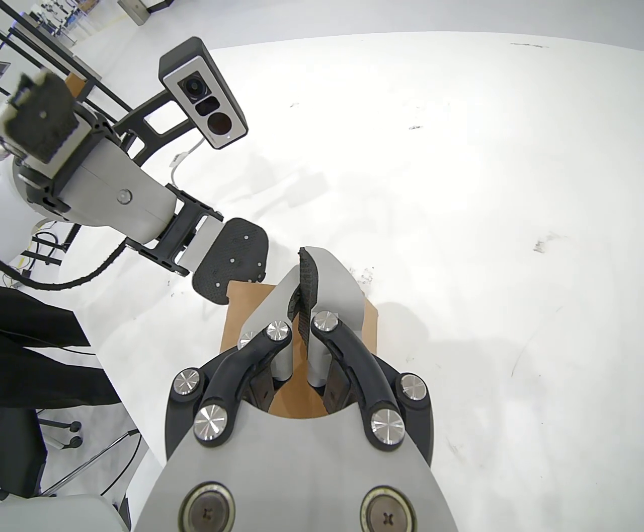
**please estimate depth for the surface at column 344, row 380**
7.4 centimetres

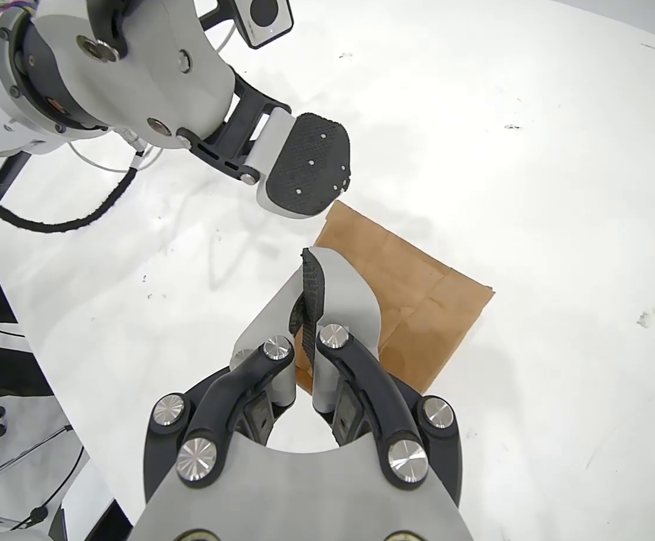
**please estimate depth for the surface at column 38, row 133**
15.1 centimetres

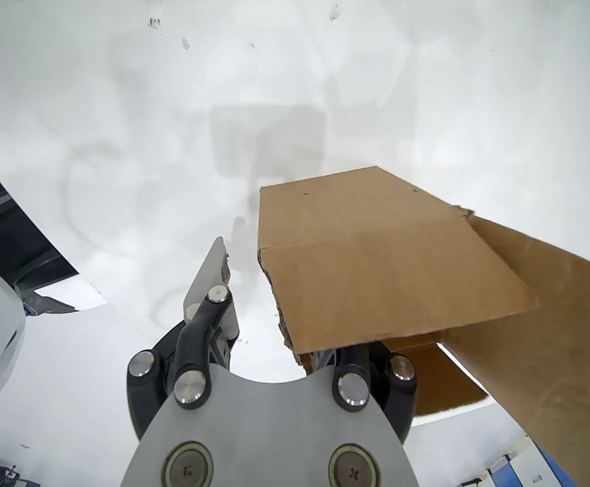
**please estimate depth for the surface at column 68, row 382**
145.2 centimetres

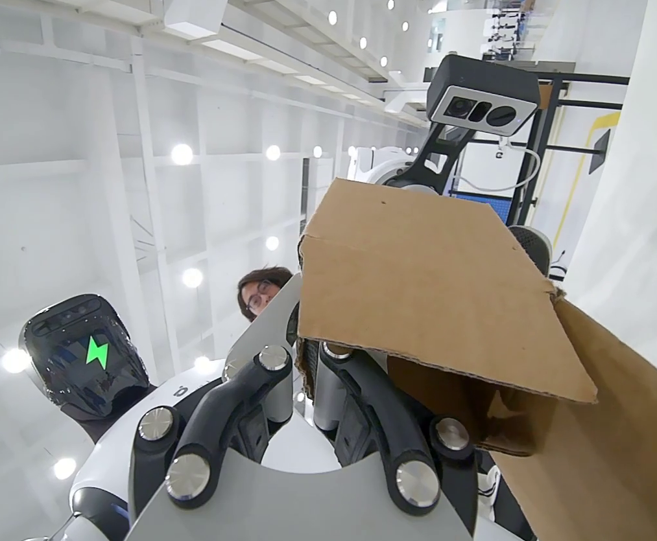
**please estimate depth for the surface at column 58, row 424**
301.2 centimetres

